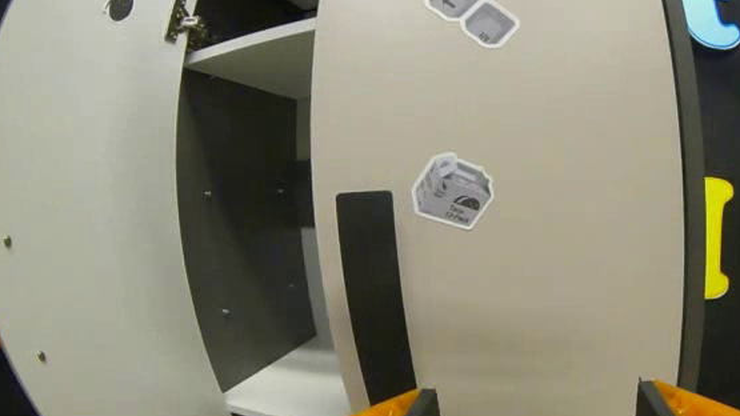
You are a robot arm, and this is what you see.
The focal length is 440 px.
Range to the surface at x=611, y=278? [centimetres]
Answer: 27.3 centimetres
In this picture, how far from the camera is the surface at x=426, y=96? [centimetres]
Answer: 31.7 centimetres
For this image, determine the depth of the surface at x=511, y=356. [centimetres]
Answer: 30.4 centimetres
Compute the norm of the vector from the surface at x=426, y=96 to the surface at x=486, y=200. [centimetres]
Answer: 10.2 centimetres
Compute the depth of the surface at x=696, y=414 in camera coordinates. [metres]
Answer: 0.084 metres
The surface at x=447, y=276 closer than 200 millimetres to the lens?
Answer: no
